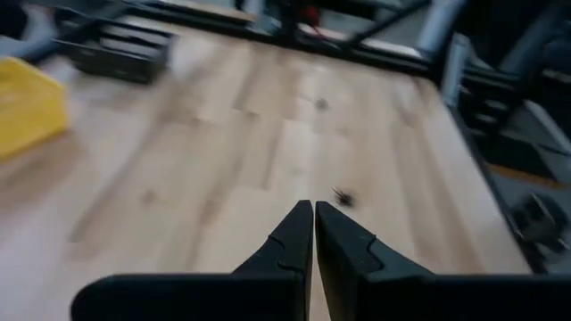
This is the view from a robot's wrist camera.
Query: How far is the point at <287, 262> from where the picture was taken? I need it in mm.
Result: 62 mm
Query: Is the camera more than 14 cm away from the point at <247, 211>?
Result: yes
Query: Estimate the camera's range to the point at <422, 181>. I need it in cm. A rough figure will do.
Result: 41 cm
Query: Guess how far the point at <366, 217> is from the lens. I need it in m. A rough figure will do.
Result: 0.35 m
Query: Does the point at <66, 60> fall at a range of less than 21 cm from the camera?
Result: no
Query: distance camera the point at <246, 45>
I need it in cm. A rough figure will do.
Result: 65 cm
